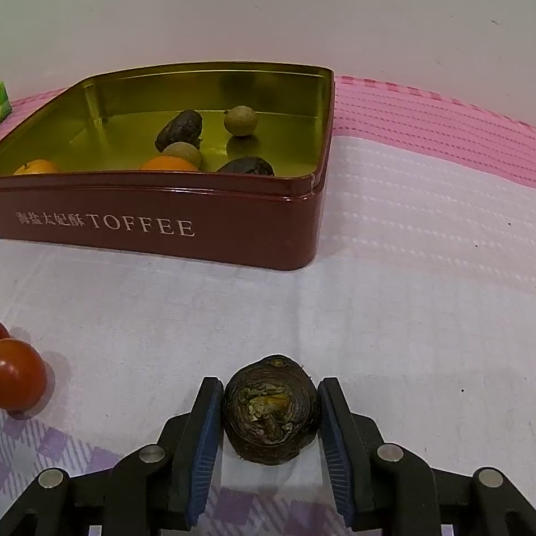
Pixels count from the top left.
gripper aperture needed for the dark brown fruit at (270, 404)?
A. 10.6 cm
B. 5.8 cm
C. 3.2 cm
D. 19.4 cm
C. 3.2 cm
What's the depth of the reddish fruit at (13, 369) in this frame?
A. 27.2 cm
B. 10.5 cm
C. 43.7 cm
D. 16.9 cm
B. 10.5 cm
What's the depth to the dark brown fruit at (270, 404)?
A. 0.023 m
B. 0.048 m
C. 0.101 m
C. 0.101 m
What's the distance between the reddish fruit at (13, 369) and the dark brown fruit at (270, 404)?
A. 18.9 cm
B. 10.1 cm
B. 10.1 cm
